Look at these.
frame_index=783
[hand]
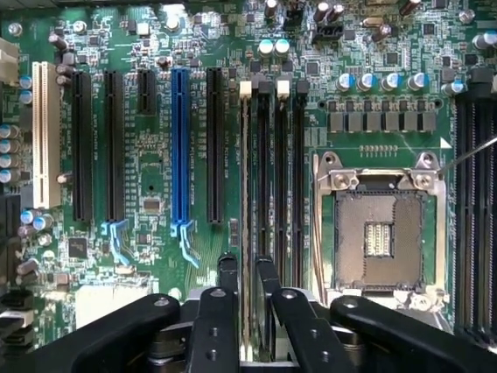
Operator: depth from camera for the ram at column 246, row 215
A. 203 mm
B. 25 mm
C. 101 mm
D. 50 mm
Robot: A.
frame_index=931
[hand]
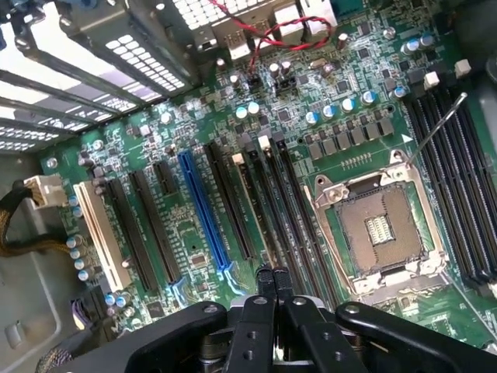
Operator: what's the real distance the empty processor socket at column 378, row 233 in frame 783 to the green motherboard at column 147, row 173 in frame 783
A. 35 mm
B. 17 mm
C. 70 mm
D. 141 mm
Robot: D.
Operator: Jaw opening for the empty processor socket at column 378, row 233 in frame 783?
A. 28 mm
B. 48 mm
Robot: B.
